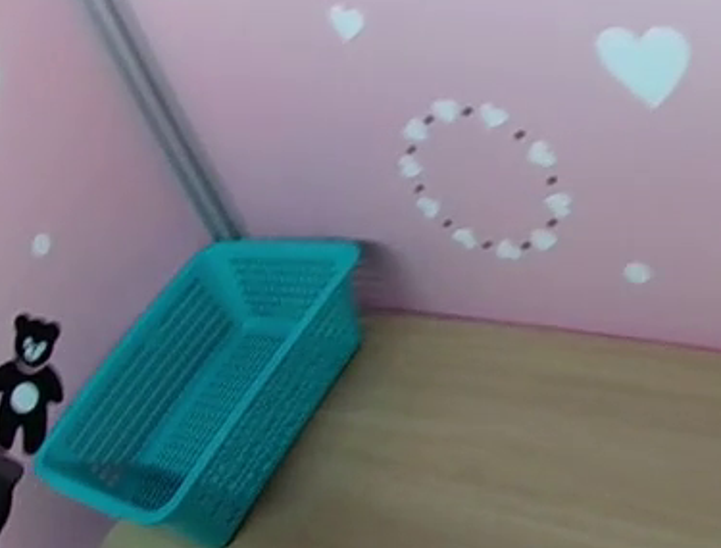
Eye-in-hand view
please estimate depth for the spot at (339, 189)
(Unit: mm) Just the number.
828
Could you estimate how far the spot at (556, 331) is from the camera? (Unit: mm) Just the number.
753
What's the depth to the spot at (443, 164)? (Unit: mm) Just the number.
724
